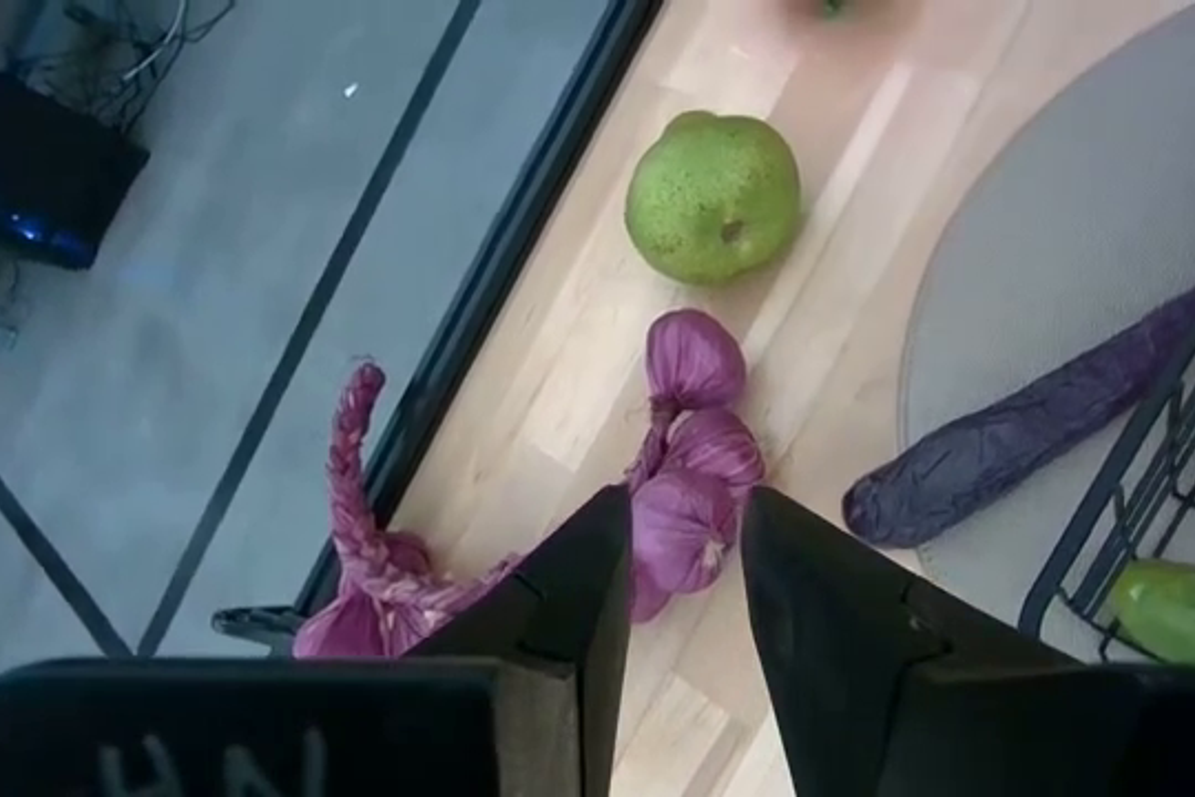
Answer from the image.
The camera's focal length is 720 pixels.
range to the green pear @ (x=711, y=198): 12.3 in
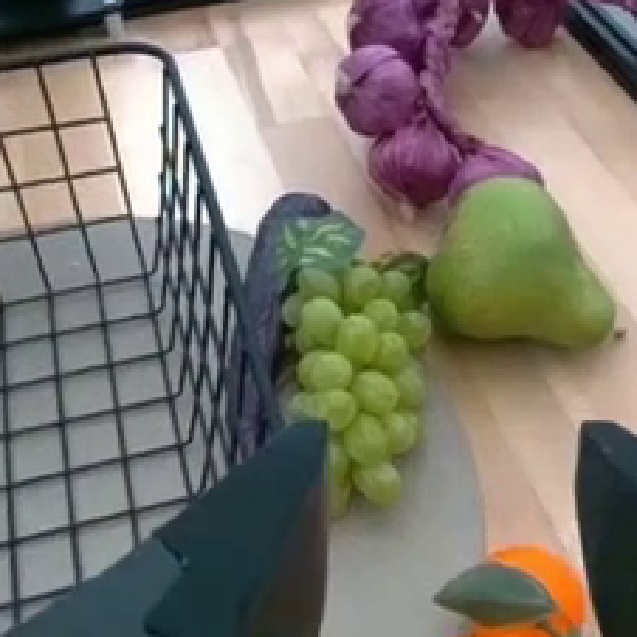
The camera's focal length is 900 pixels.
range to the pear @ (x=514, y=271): 16.4 in
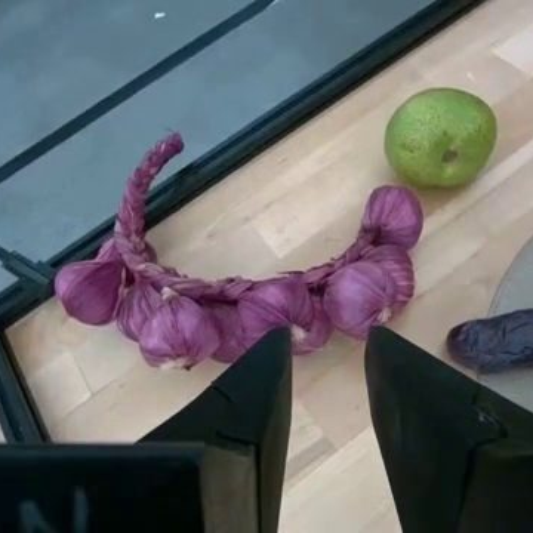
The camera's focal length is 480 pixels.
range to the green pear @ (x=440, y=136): 13.5 in
